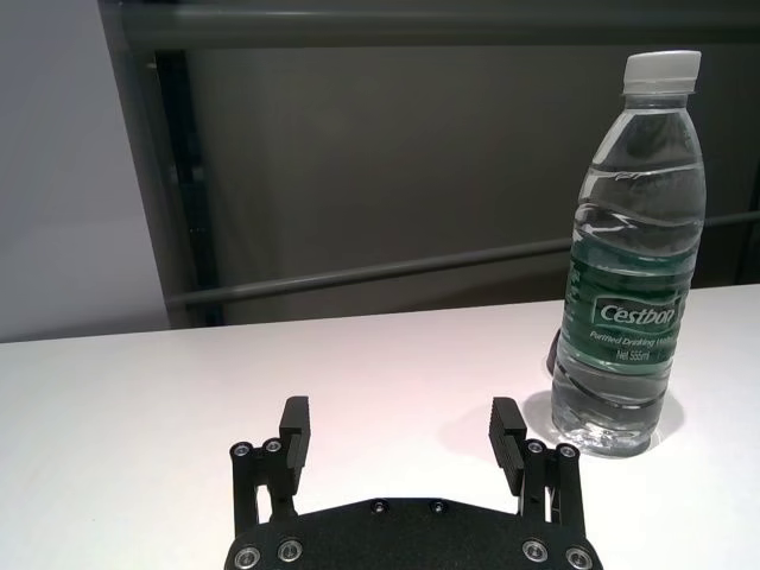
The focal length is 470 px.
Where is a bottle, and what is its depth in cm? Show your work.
Location: (629, 272)
Edge pixels: (592, 454), (672, 51)
Size in the image = sqrt((672 - 592)^2 + (454 - 51)^2) = 411 px
True size ≈ 22.2 cm
Depth = focal length * true size / size in the image = 470 * 22.2 / 411 = 25.4 cm
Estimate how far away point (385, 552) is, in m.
0.09
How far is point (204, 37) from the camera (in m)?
0.54
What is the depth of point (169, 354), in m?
0.42
